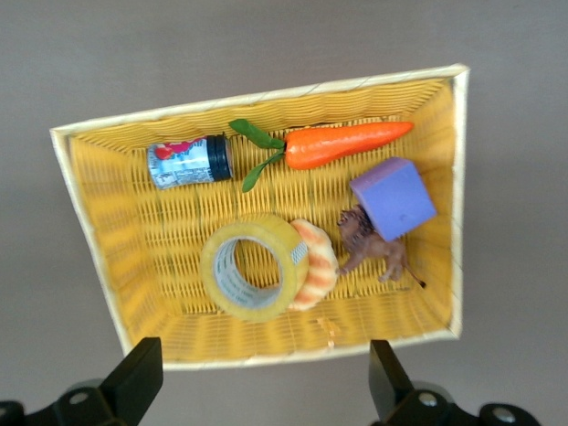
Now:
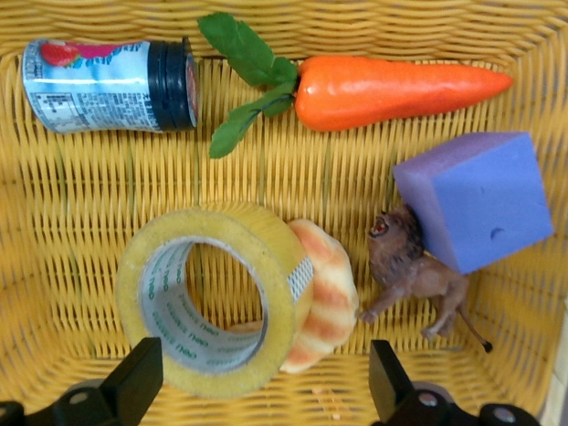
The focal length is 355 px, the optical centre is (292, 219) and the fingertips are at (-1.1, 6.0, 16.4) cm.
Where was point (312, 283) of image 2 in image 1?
[307, 255]
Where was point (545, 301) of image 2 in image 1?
[444, 252]
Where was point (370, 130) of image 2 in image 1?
[332, 163]
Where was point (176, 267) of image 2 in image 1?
[229, 254]
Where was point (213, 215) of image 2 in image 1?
[248, 224]
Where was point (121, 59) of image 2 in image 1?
[194, 151]
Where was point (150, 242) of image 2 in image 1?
[216, 242]
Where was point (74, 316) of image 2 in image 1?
[172, 289]
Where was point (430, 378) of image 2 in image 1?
[389, 307]
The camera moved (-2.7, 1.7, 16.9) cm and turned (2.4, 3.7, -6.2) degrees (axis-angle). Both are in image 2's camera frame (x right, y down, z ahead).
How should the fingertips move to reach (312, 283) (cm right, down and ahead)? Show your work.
In image 1: (307, 255)
Lens distortion: small
Corrected for the turn = (307, 255) rotated by (-2.4, -3.7, 6.2) degrees = (279, 270)
Parallax in x = 279 - 312 = -33 px
Pixels from centre = 279 - 292 = -13 px
Depth = (focal length * move right - pixels from centre * move ahead) / parallax = (355 * (-2.7) - (-13) * 16.9) / (-33) = (-958.5 - (-219.7)) / (-33) = -738.8 / (-33) = 22.4 cm
Right of the camera = (x - centre x) * depth / focal length = (312 - 292) * 22.4 / 355 = 1.3 cm
Down from the camera = (y - centre y) * depth / focal length = (283 - 219) * 22.4 / 355 = 4.0 cm
From the fingertips = (right, down, depth) - fingertips = (1.3, 4.0, 22.4) - (-1.1, 6.0, 16.4) = (2.4, -2.0, 6.0) cm
Between the fingers? no
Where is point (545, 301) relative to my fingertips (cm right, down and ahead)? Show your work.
In image 1: (444, 252)
Lens distortion: small
Corrected for the turn = (444, 252) rotated by (-2.4, -3.7, 6.2) degrees = (413, 281)
Parallax in x = 413 - 545 = -132 px
Pixels from centre = 413 - 292 = 121 px
Depth = (focal length * move right - pixels from centre * move ahead) / parallax = (355 * (-2.7) - 121 * 16.9) / (-132) = (-958.5 - 2044.9) / (-132) = -3003.4 / (-132) = 22.8 cm
Right of the camera: about 16.5 cm
Down from the camera: about 5.3 cm
From the fingertips = (right, down, depth) - fingertips = (16.5, 5.3, 22.8) - (-1.1, 6.0, 16.4) = (17.6, -0.7, 6.4) cm
Between the fingers? no
